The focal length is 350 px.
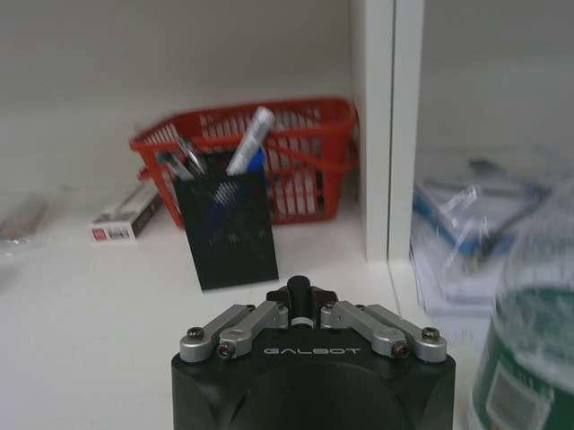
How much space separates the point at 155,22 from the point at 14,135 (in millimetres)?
317

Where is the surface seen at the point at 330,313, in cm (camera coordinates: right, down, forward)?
(2.5, 5.1, 18.5)

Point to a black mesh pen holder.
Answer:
(224, 229)

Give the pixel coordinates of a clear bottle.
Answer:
(530, 358)

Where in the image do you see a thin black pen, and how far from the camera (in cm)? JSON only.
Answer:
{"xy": [301, 294], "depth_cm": 20.4}

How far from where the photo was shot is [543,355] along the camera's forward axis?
130mm

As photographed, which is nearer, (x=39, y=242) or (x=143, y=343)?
(x=143, y=343)

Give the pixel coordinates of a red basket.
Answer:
[269,152]

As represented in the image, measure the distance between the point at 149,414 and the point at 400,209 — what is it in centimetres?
24.0

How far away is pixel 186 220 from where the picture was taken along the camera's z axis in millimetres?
280

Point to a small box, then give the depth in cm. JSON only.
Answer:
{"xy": [126, 215], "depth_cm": 43.0}

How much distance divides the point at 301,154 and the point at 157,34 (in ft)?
0.978

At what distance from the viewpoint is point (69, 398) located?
0.766 feet

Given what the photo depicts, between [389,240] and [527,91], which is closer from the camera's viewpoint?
[389,240]

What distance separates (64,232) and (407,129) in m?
0.438

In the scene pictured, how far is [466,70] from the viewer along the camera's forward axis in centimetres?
45.0

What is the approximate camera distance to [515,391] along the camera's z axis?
0.140m

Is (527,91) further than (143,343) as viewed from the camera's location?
Yes

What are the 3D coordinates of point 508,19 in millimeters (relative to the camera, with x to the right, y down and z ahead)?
(271, -240, 418)

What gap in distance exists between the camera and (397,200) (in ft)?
0.974

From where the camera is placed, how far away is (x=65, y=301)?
328mm

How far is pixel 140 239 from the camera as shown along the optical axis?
1.372ft
